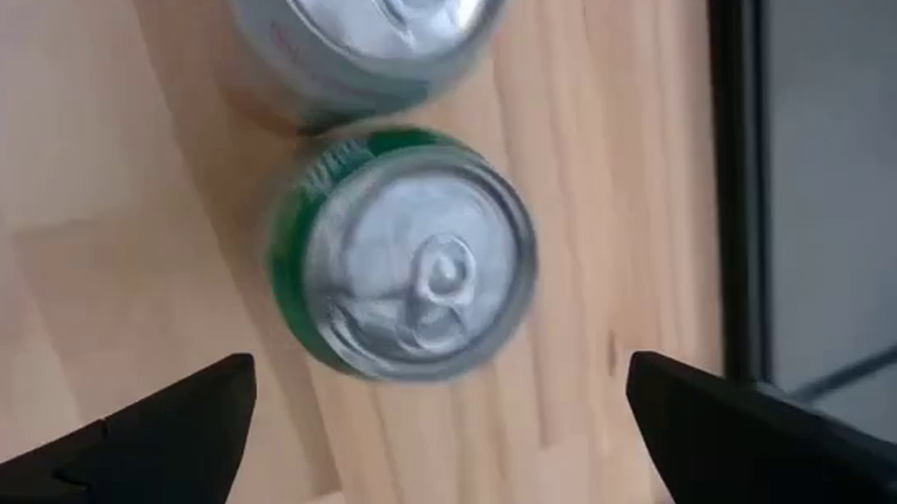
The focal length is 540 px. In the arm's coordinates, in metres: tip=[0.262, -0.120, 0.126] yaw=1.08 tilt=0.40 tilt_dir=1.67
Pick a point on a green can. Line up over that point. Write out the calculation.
Green can: at (405, 277)
Where the gripper would land: (436, 362)
Error right in the picture ≈ -0.008 m
Error up in the picture ≈ 0.019 m
Picture right, in the arm's axes = (cos(yaw), sin(yaw)) = (cos(1.08), sin(1.08)) = (0.471, 0.882)
Picture up, in the arm's axes = (-sin(yaw), cos(yaw)) = (-0.882, 0.471)
Move = error right × picture right + error up × picture up = -0.008 × (0.471, 0.882) + 0.019 × (-0.882, 0.471) = (-0.021, 0.002) m
New position = tip + move = (0.262, -0.120) + (-0.021, 0.002) = (0.241, -0.118) m
Distance to move = √((-0.021)² + 0.002²) = 0.021 m
Lined up to begin with (within 0.02 m)? 0.021 ≥ 0.02, so no
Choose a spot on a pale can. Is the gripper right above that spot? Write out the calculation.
Pale can: at (354, 32)
Where the gripper would land: (436, 362)
Error right in the picture ≈ -0.017 m
Error up in the picture ≈ 0.067 m
Picture right, in the arm's axes = (cos(yaw), sin(yaw)) = (cos(1.08), sin(1.08)) = (0.471, 0.882)
Picture up, in the arm's axes = (-sin(yaw), cos(yaw)) = (-0.882, 0.471)
Move = error right × picture right + error up × picture up = -0.017 × (0.471, 0.882) + 0.067 × (-0.882, 0.471) = (-0.067, 0.017) m
New position = tip + move = (0.262, -0.120) + (-0.067, 0.017) = (0.195, -0.103) m
Distance to move = √((-0.067)² + 0.017²) = 0.069 m
Lined up (within 0.02 m)? 0.069 ≥ 0.02, so no
